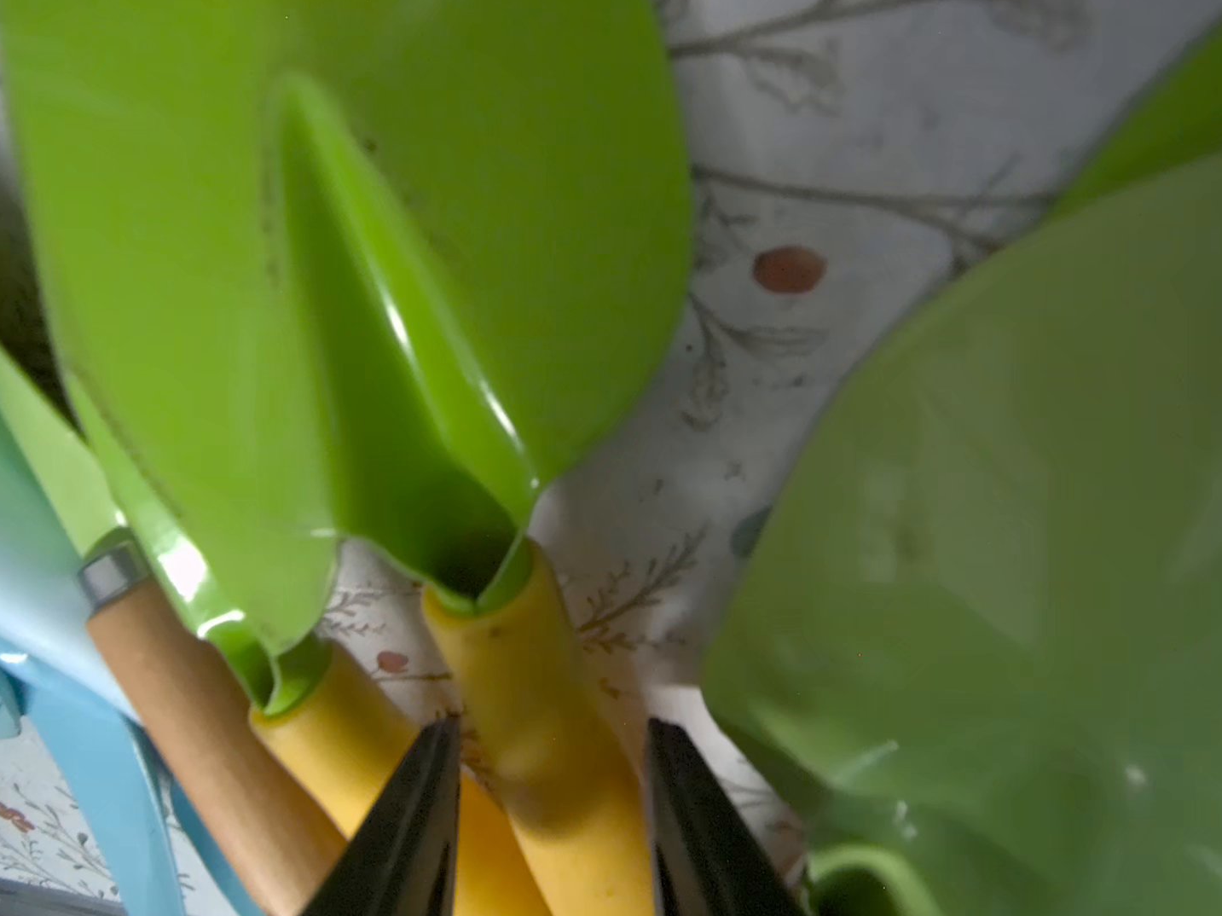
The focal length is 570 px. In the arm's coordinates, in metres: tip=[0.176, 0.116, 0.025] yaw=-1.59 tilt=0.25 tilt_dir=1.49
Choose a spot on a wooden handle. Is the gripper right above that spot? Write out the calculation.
Wooden handle: pixel (273, 831)
Spot straight below the gripper: (585, 670)
Gap right in the image: about -0.048 m
Gap up in the image: about -0.015 m
Image right, in the arm's axes = (cos(yaw), sin(yaw)) = (cos(-1.59), sin(-1.59)) = (-0.019, -1.000)
Image up, in the arm's axes = (-sin(yaw), cos(yaw)) = (1.000, -0.019)
Move = gap right * image right + gap up * image up = -0.048 * (-0.019, -1.000) + (-0.015) * (1.000, -0.019) = (-0.014, 0.048) m
Target = tip + move = (0.176, 0.116) + (-0.014, 0.048) = (0.162, 0.164) m
Length of the move = sqrt((-0.014)^2 + 0.048^2) = 0.050 m
Lined up (within 0.02 m)? 0.050 >= 0.02, so no
